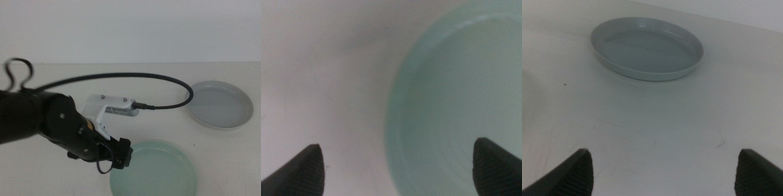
the spot at pixel column 776, row 104 observed depth (millimeters)	365
the spot at pixel column 558, row 138 observed depth (millimeters)	265
the spot at pixel column 659, row 152 observed depth (millimeters)	268
the spot at pixel column 752, row 167 observed depth (millimeters)	102
